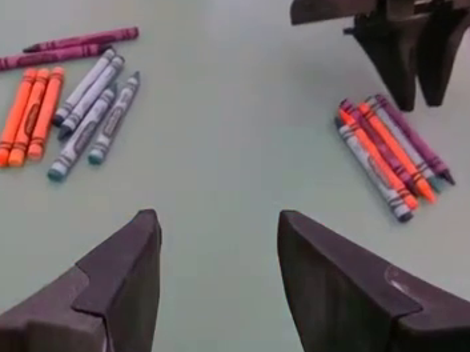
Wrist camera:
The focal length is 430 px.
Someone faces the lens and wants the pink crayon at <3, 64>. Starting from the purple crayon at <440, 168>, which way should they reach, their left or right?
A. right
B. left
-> A. right
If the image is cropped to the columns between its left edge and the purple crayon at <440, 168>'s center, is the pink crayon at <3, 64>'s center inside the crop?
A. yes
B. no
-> A. yes
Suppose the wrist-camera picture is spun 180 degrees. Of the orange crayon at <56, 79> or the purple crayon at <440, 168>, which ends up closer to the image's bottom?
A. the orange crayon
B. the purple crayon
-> A. the orange crayon
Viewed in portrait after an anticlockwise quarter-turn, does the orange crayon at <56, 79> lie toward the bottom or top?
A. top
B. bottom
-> B. bottom
